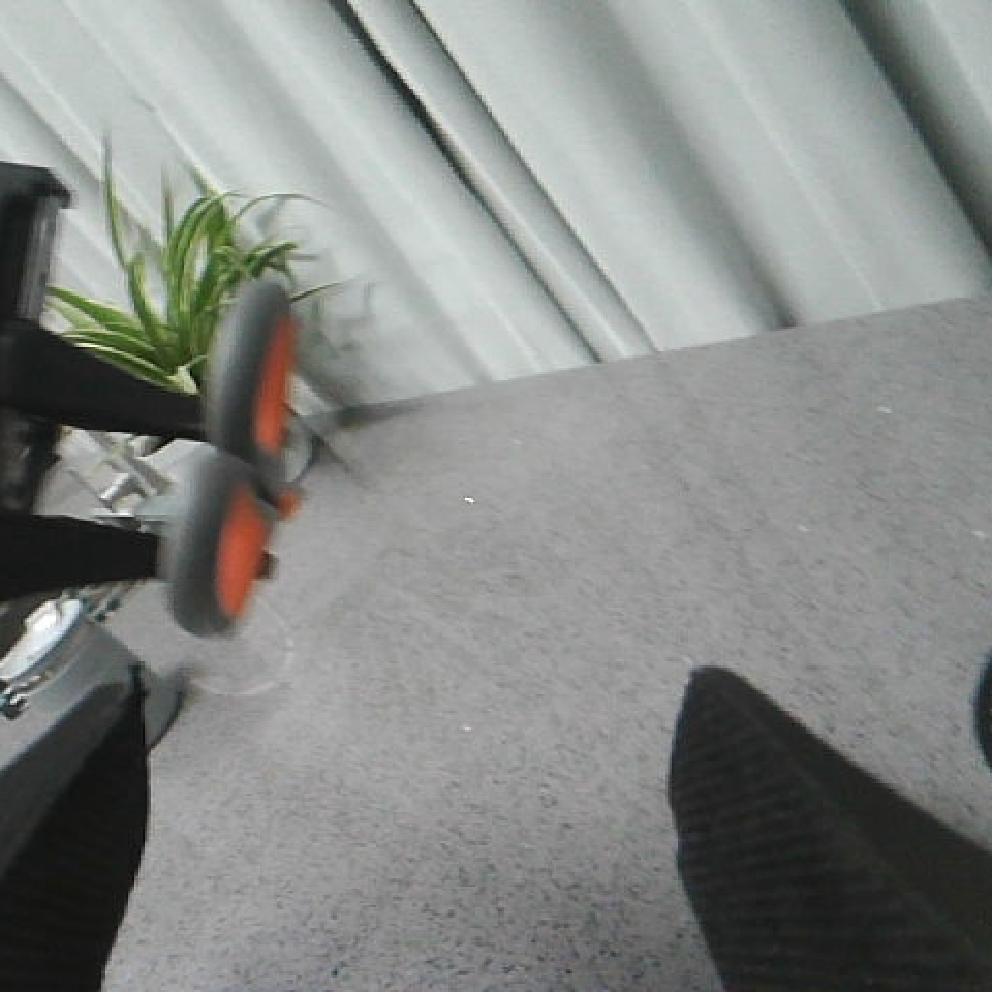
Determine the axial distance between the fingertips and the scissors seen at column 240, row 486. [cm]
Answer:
Approx. 12.8cm.
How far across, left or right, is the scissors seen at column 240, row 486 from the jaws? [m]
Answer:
0.041m to the left or so.
